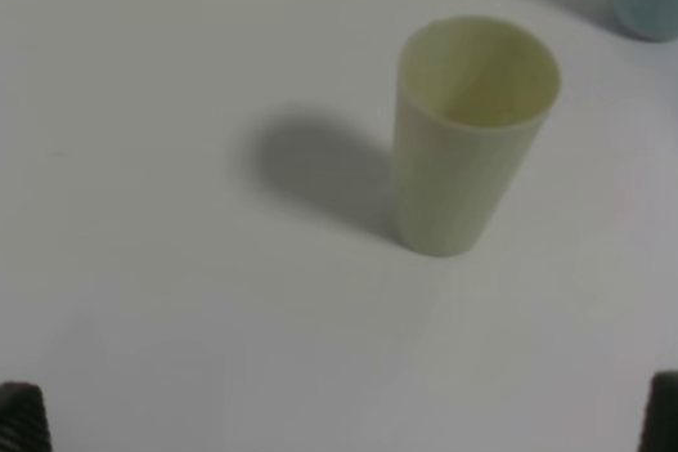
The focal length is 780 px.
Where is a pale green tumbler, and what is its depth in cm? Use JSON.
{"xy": [480, 80], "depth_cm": 33.8}
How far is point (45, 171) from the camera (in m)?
0.398
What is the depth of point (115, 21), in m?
0.478
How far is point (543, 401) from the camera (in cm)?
32.9
